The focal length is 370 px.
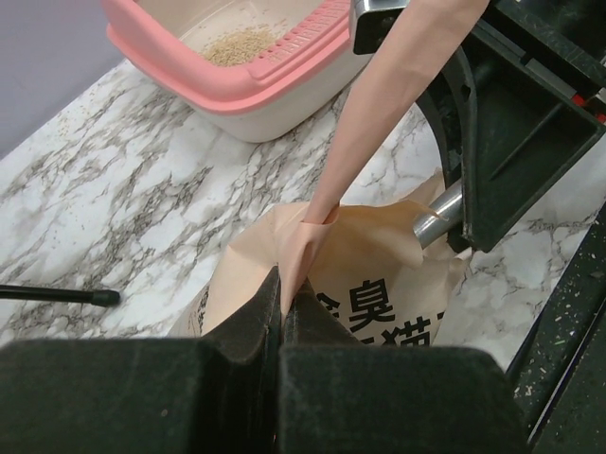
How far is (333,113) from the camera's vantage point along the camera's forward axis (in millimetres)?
460

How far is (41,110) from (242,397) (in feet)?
2.337

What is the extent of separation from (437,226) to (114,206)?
0.415m

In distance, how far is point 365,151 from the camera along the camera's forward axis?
3.83 inches

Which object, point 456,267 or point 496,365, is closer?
point 496,365

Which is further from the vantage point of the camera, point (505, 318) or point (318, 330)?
point (505, 318)

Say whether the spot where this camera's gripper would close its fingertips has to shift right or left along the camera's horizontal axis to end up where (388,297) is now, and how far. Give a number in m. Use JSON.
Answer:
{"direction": "right", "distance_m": 0.046}

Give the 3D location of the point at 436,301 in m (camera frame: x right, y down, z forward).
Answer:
(0.065, 0.035, 0.185)

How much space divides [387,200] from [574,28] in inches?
8.55

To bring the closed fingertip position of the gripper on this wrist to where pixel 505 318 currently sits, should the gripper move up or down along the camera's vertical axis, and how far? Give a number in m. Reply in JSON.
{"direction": "down", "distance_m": 0.054}

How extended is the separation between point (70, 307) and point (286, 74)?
1.133ft

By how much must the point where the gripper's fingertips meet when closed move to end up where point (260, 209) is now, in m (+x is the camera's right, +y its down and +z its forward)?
(-0.044, -0.043, 0.266)

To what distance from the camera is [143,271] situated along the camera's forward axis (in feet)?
1.344

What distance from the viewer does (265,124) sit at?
41.2 centimetres

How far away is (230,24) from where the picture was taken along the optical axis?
596 mm

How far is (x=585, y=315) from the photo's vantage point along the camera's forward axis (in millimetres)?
299

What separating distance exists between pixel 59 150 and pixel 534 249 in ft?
2.057

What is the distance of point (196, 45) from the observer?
58.6cm

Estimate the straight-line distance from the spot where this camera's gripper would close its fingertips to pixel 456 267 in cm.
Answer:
8.9

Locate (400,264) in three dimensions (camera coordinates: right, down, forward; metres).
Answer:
(0.043, 0.015, 0.167)

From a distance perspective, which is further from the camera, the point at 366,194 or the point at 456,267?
the point at 366,194

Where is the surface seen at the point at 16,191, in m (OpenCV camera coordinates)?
(-0.412, -0.057, 0.523)

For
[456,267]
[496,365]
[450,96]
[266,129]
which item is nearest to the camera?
[496,365]

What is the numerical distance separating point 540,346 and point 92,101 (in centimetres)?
67.9

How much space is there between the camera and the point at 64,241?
0.456 meters

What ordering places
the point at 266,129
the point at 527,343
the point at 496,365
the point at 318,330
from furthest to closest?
1. the point at 266,129
2. the point at 527,343
3. the point at 318,330
4. the point at 496,365

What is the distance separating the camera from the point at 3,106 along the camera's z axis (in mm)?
549
